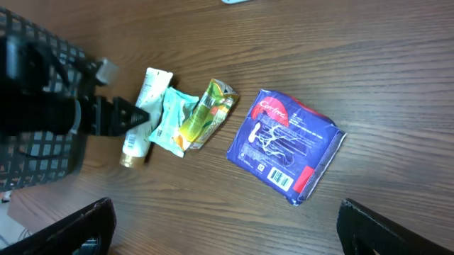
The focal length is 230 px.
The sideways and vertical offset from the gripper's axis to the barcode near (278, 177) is 7.2 centimeters to the right and 12.3 centimeters down.
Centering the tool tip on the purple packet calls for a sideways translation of 8.6 centimeters to the right.
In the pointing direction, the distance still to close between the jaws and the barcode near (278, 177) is 18.5 centimeters.
